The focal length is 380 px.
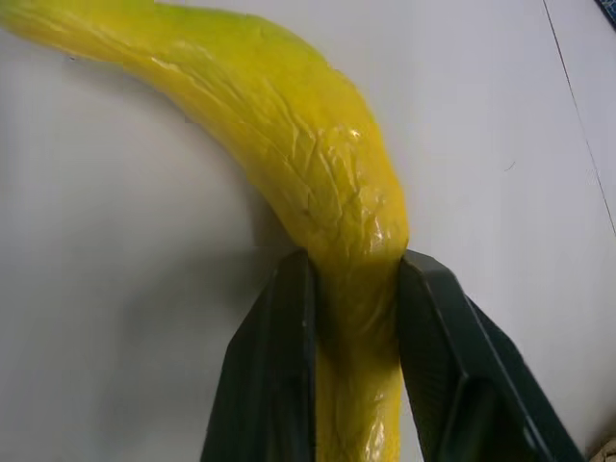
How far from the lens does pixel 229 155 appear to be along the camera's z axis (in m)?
0.091

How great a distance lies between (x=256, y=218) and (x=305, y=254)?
0.067 feet

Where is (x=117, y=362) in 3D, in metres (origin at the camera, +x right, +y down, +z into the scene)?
(-0.041, 0.028, 0.081)

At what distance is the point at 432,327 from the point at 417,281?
0.033 ft

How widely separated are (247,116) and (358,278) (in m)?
0.040

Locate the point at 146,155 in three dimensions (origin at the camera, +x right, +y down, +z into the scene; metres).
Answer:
(-0.036, -0.017, 0.084)

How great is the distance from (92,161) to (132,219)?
0.048 ft

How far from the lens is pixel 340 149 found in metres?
0.075

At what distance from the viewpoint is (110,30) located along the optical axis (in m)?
0.069

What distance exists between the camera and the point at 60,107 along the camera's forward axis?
3.04 inches

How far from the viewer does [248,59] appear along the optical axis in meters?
0.072

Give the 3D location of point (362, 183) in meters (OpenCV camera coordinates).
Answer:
(0.011, -0.010, 0.076)

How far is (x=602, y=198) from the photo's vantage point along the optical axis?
0.195 metres

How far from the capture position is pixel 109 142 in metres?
0.081

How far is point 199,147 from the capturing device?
8.8 cm

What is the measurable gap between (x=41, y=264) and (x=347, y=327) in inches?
2.55

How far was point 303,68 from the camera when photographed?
74 mm

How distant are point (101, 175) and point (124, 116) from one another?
1.4 centimetres
